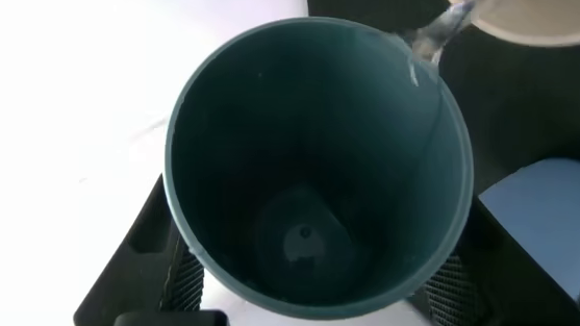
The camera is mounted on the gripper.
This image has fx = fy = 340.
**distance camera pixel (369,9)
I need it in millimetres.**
About 287mm from the camera.

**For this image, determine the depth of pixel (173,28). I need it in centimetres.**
That's 37.9cm.

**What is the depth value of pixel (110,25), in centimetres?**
Roughly 37.3cm from the viewpoint.

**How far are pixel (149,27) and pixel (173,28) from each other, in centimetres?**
Straight line: 2.7cm.

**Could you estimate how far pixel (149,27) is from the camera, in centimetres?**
I'd say 37.7cm.

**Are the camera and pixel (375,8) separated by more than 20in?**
no

